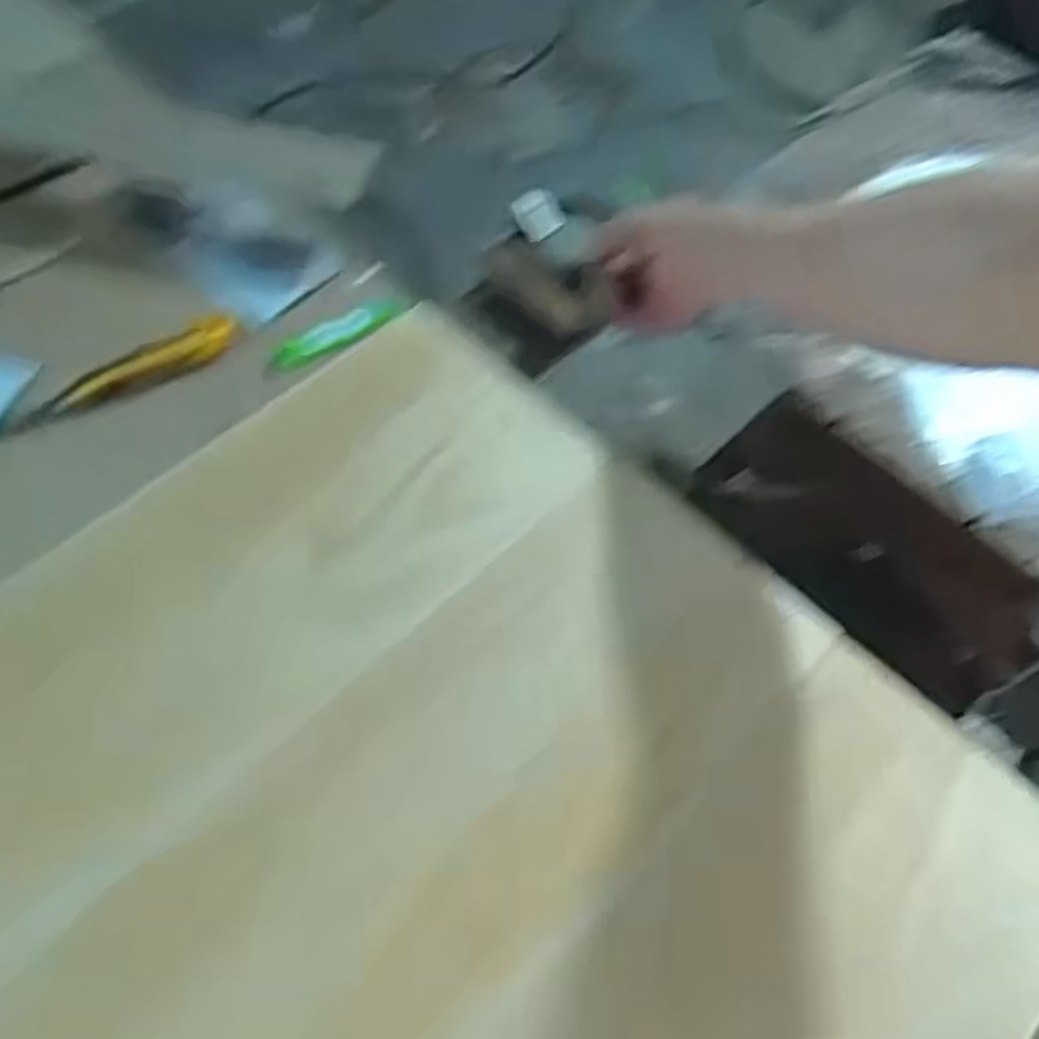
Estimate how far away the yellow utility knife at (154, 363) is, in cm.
66.3
